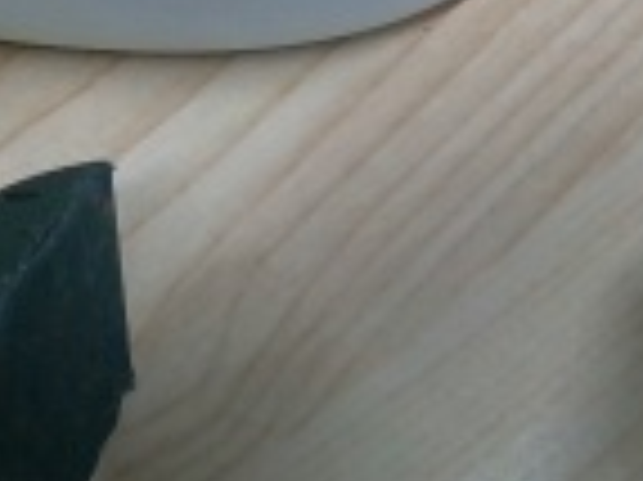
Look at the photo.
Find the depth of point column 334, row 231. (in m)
0.11 m.
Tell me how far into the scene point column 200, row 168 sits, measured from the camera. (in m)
0.12 m.
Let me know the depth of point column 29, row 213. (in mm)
84 mm.
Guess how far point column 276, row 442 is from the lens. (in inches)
4 in.
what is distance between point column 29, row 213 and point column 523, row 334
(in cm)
5 cm.
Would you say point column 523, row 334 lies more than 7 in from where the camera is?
Nope.
